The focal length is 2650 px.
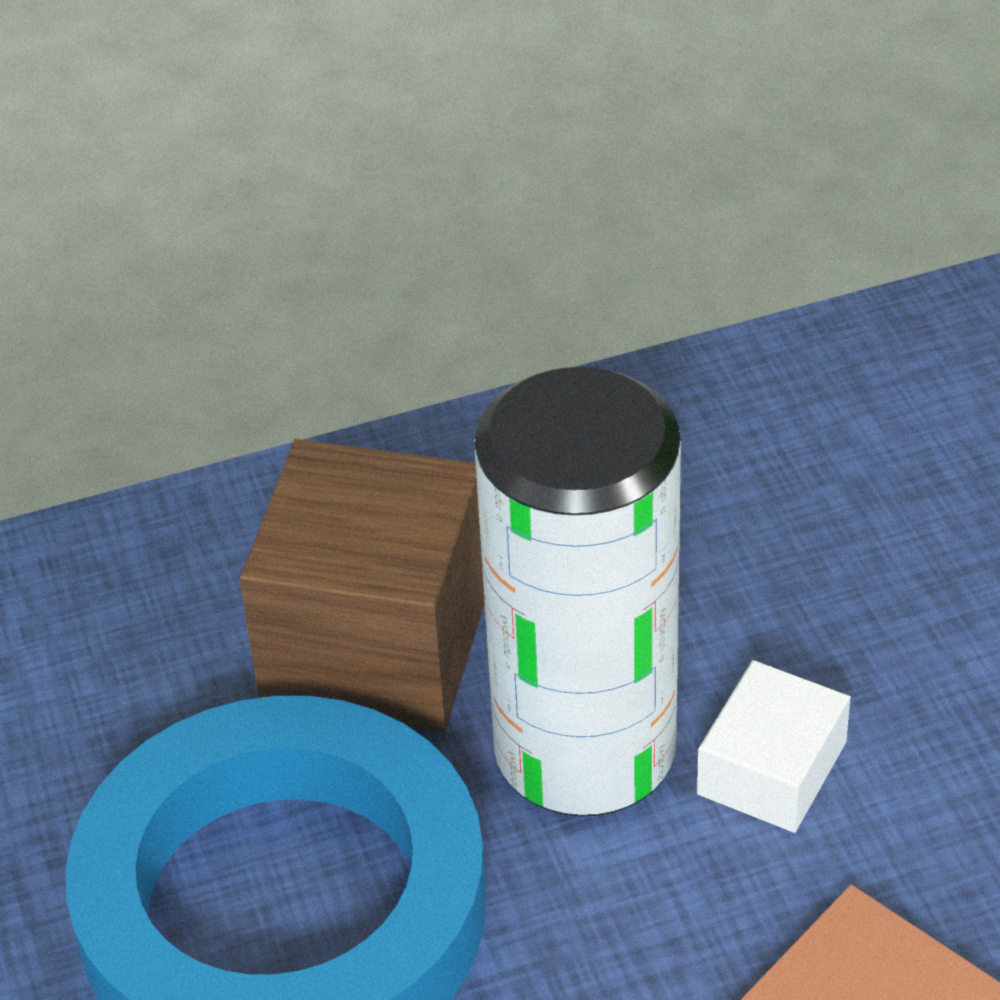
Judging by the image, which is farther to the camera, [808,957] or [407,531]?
[407,531]

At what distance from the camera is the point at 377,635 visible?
75.6 centimetres

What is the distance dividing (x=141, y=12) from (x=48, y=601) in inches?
73.09

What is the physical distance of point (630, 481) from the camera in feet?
2.18

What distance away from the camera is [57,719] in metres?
0.79

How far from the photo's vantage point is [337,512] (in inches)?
30.20

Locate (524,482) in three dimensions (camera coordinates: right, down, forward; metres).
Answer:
(0.006, -0.004, 0.667)

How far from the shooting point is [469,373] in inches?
87.58

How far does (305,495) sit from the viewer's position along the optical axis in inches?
30.40

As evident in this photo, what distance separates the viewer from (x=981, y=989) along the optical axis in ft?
2.31

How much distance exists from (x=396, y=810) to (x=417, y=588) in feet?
0.20

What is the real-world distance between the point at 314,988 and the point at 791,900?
0.14 meters

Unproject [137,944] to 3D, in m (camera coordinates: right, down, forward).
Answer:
(-0.097, 0.119, 0.706)

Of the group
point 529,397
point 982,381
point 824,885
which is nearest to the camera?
point 529,397

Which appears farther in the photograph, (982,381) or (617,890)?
(982,381)

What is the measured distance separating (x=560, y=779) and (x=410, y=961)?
0.244 ft

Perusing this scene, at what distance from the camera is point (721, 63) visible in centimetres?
250.5
